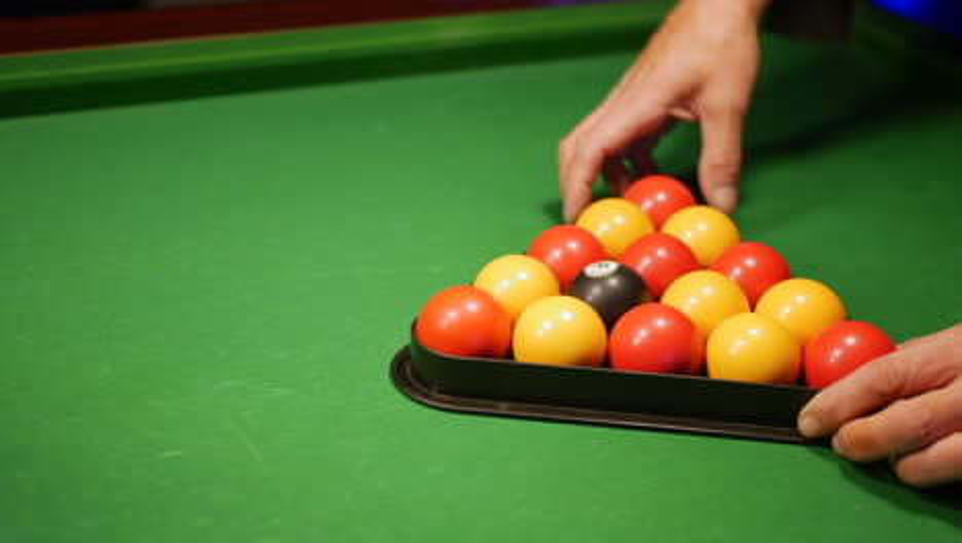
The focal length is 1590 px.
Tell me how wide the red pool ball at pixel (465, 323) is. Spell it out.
fifty-one millimetres
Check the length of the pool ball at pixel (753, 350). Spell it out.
fifty millimetres
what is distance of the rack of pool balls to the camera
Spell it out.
nine hundred fifty millimetres
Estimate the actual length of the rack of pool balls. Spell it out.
two hundred fifty-eight millimetres
